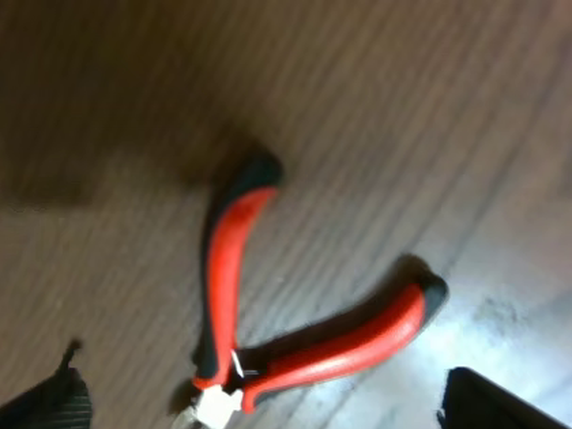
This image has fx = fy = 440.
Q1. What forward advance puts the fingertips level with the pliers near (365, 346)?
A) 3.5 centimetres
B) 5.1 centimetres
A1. B

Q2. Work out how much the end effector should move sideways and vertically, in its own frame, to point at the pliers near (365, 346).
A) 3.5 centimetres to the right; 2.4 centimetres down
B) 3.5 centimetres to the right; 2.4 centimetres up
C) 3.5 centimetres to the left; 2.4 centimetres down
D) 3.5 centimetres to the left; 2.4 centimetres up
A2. A

